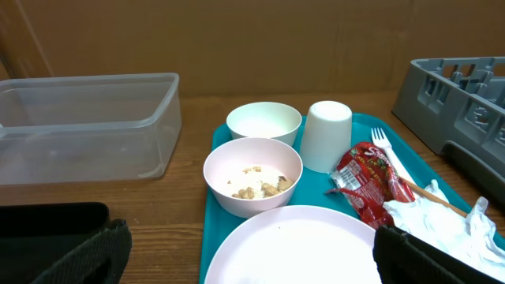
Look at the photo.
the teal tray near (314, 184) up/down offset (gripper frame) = 0.130 m down
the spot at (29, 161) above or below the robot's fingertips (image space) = above
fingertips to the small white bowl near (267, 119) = 0.365 m
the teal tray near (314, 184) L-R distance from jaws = 0.082 m to the right
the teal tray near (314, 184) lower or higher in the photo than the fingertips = higher
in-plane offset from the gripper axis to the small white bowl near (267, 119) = 0.024 m to the right, 0.090 m down
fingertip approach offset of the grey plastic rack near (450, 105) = 0.292 m
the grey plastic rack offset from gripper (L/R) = 0.292 m to the right
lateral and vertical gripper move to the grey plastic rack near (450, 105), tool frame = 0.292 m to the right, 0.043 m down
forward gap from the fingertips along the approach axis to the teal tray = 0.215 m
